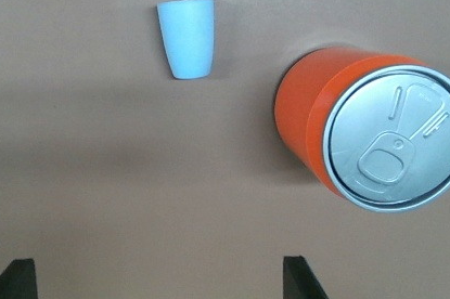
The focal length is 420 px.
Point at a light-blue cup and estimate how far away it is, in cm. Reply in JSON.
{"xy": [187, 20], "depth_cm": 55.7}
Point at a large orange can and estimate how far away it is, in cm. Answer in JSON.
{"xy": [378, 125], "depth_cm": 45.2}
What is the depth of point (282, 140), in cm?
65.6
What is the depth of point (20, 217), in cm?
68.0
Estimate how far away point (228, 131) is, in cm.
65.3
